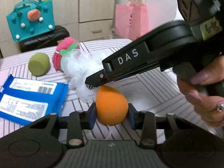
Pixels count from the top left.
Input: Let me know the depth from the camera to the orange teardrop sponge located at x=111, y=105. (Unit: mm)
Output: Maybe 128 millimeters.
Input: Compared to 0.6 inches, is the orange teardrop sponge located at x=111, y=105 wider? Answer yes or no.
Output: yes
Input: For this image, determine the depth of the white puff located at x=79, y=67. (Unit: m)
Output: 0.171 meters from the camera.
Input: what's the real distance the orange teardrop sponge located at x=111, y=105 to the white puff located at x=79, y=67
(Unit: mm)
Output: About 75 millimeters apart.
